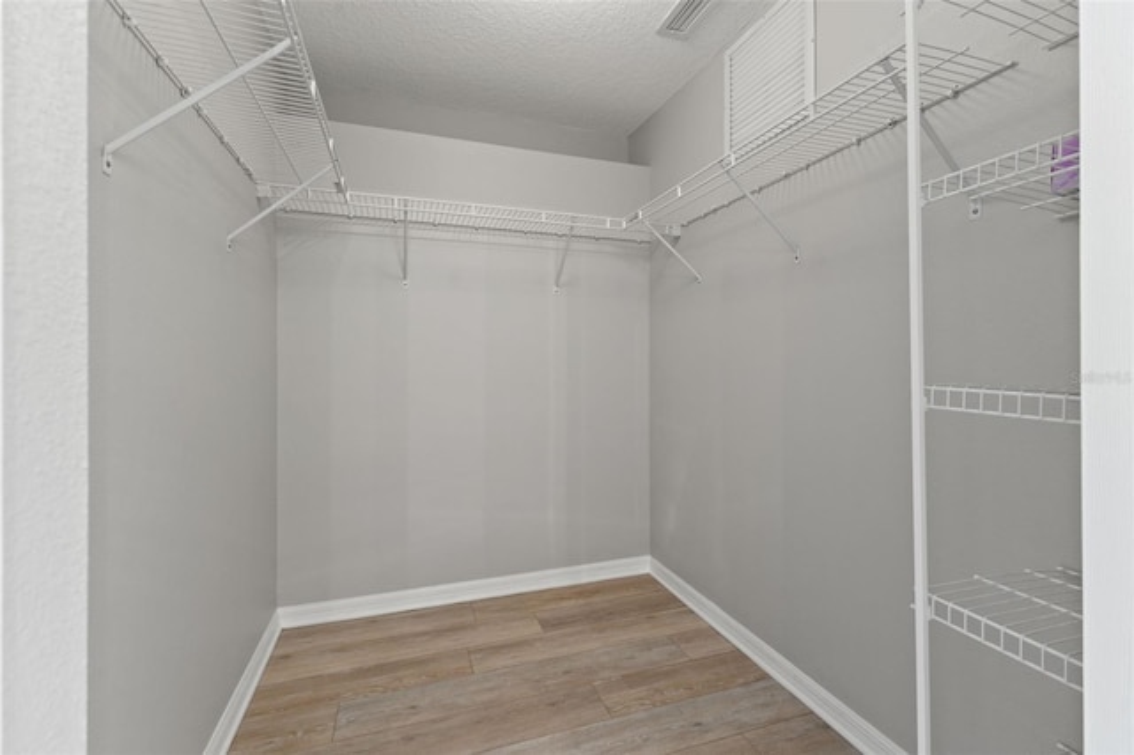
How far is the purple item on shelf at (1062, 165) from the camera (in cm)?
95.4
